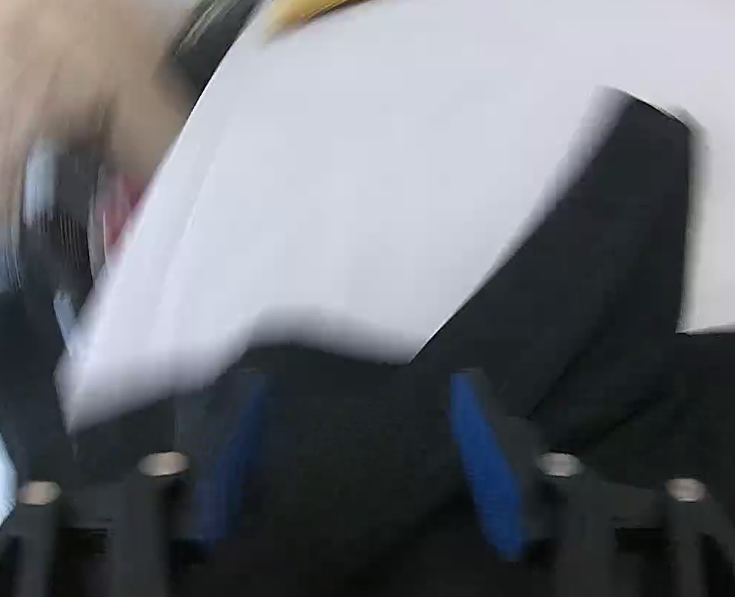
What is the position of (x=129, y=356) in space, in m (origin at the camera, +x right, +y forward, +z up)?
(-0.195, 0.342, -0.051)

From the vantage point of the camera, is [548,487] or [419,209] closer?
[548,487]

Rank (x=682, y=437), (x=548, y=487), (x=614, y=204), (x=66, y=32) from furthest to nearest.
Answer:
1. (x=66, y=32)
2. (x=614, y=204)
3. (x=682, y=437)
4. (x=548, y=487)

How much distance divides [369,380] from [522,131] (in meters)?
0.225

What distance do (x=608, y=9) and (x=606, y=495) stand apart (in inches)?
20.82

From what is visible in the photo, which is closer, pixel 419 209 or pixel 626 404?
pixel 626 404

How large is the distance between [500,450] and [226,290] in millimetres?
291

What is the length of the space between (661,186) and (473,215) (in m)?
0.126

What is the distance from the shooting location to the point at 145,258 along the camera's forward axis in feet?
1.393

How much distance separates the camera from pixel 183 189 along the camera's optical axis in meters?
0.486

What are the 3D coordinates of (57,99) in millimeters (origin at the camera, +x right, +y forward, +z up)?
(-896, 1011, 551)

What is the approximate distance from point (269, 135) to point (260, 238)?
16.7 cm

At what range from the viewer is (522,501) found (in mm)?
72

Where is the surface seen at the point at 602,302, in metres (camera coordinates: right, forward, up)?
(0.116, 0.208, -0.004)

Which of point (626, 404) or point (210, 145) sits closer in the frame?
point (626, 404)

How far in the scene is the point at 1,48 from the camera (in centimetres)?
80.9

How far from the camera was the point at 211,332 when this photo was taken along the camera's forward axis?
321mm

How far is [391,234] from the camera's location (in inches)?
12.29

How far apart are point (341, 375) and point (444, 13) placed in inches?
19.72

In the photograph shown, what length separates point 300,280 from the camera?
12.53 inches

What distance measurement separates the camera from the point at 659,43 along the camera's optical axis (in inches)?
12.85

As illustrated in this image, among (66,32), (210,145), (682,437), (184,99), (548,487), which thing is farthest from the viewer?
(184,99)

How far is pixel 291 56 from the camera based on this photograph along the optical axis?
0.604 metres
